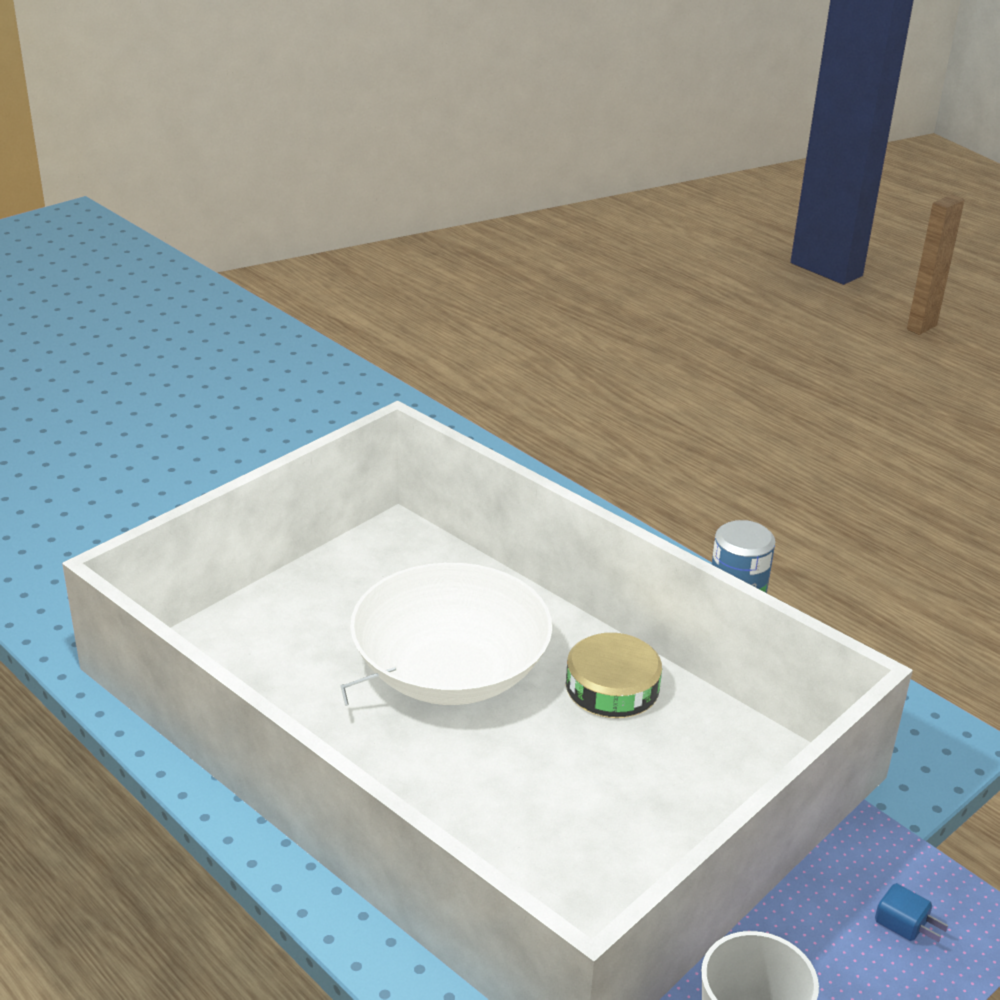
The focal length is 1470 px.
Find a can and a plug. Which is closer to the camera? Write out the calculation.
Can: at (613, 675), depth ≈ 129.1 cm
Plug: at (907, 914), depth ≈ 109.7 cm
Comparison: 109.7 < 129.1
Closer: plug
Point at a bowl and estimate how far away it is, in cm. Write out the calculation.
Location: (451, 631)
Edges: (352, 634), (550, 634)
Size in the image = 550 − 352 = 198 px
Real size ≈ 17.7 cm
Distance = focal length × real size / size in the image = 1470 × 17.7 / 198 = 131.4 cm
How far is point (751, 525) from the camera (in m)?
1.320
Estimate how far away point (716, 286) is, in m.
3.432
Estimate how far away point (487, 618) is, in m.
1.378
